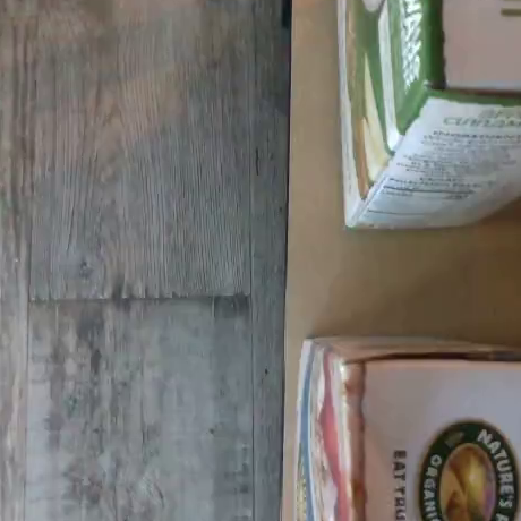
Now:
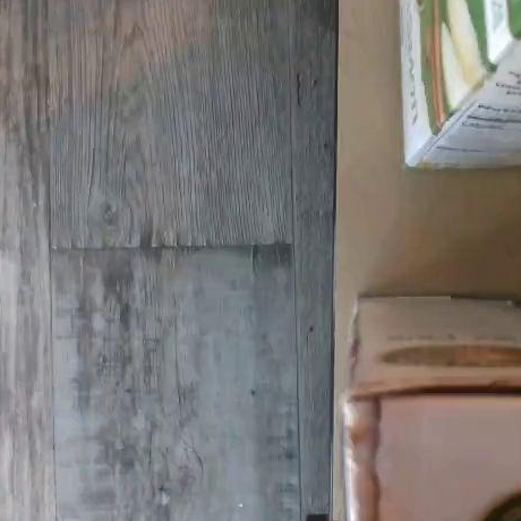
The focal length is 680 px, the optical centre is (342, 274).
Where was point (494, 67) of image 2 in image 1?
[392, 152]
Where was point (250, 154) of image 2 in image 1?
[214, 217]
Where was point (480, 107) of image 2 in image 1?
[391, 179]
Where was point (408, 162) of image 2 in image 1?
[347, 223]
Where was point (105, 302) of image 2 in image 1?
[77, 349]
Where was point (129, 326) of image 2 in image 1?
[99, 371]
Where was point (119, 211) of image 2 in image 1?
[93, 266]
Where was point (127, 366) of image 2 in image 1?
[96, 407]
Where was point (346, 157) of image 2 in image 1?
[296, 219]
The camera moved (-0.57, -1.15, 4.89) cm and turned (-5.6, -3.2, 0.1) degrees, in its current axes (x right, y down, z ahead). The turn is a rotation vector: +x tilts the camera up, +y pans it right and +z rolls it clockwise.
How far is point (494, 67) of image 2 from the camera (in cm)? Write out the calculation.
Same point in image 1: (392, 152)
Lens distortion: small
With the camera's turn undone = (392, 152) rotated by (5.6, 3.2, -0.1) degrees = (432, 81)
Shift in x = 432 − 494 = -62 px
Pixels from centre = 432 − 342 = 90 px
Depth = (focal length × move right − pixels from centre × move ahead) / shift = (680 × (-0.57) − 90 × 4.89) / (-62) = (-387.6 − 440.1) / (-62) = -827.7 / (-62) = 13.4 cm
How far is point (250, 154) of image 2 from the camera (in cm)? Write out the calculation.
Same point in image 1: (214, 217)
Lens distortion: small
With the camera's turn undone = (214, 217) rotated by (5.6, 3.2, -0.1) degrees = (251, 150)
Shift in y = 150 − 154 = -4 px, too small to triangulate
Depth by eye ≈ 37.3 cm
